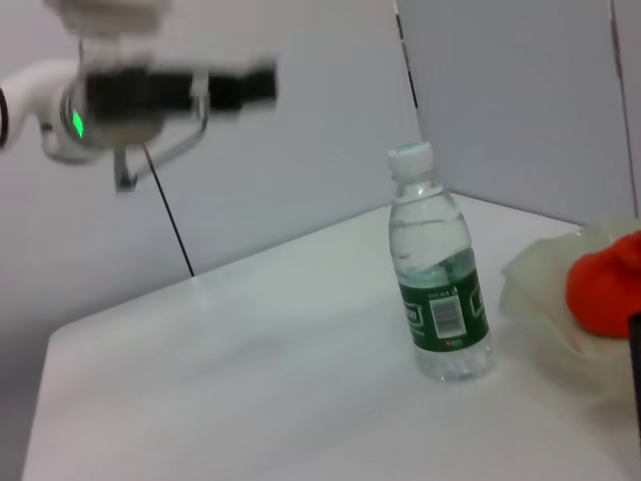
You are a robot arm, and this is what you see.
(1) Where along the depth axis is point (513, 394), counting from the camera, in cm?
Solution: About 42.9cm
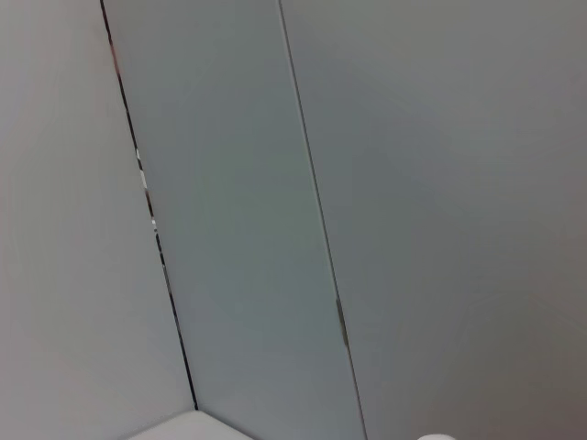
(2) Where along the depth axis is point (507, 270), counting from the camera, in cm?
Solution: About 36.4cm
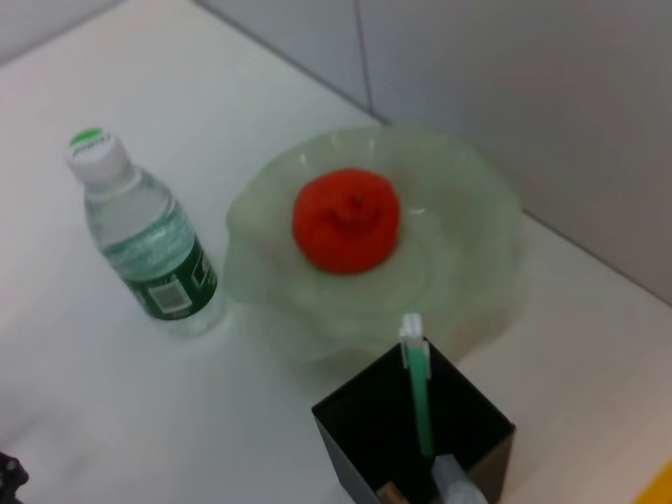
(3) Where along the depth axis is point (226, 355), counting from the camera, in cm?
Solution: About 47.1cm
